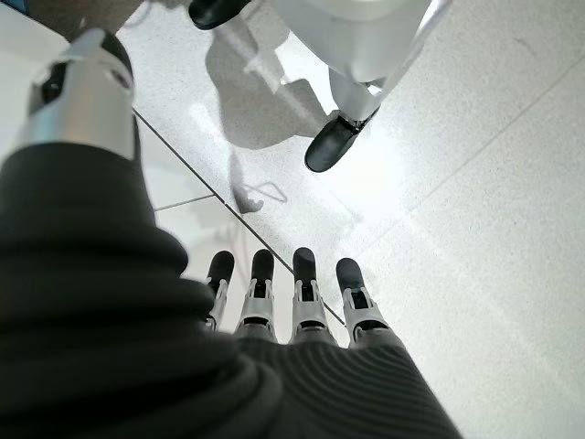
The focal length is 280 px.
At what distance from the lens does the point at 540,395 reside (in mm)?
568

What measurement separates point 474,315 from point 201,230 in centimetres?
56.4

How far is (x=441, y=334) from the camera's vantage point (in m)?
0.581

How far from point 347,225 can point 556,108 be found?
44.7 centimetres

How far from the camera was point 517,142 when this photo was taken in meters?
0.566

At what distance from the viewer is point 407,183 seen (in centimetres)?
58.4

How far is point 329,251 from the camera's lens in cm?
60.0

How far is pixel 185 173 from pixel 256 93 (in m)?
0.240

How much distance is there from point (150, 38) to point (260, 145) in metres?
0.322

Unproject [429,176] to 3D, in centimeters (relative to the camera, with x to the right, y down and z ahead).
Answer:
(31.3, -5.1, 58.0)

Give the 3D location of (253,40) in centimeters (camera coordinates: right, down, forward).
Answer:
(-3.9, -33.2, 59.5)

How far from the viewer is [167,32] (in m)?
0.611

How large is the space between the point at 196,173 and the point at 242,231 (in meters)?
0.201

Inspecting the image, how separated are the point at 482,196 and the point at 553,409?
17.32 inches

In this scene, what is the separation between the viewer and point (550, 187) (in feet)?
1.858

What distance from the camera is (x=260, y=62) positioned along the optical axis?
0.596 meters

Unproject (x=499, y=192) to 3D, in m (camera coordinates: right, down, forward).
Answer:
(0.444, -0.019, 0.573)

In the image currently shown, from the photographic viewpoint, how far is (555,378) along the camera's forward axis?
566 millimetres
